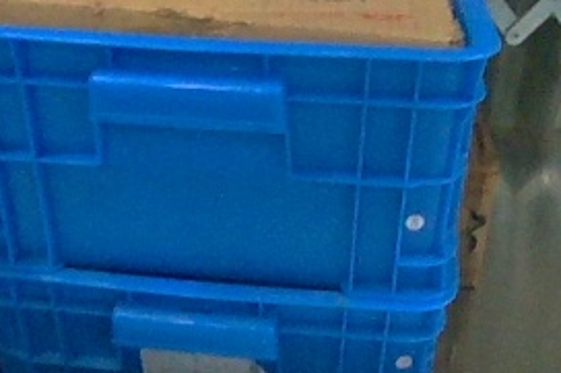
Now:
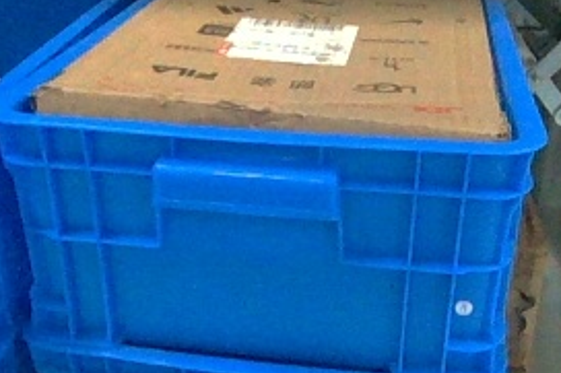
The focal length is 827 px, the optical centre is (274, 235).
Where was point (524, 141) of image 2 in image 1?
[477, 46]
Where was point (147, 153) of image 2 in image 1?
[83, 64]
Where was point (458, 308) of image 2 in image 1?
[409, 222]
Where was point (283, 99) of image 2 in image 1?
[227, 7]
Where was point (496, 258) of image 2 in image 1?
[447, 171]
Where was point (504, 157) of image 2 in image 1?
[456, 64]
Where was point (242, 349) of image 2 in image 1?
[189, 269]
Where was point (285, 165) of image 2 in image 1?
[229, 76]
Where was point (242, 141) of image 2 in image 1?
[183, 50]
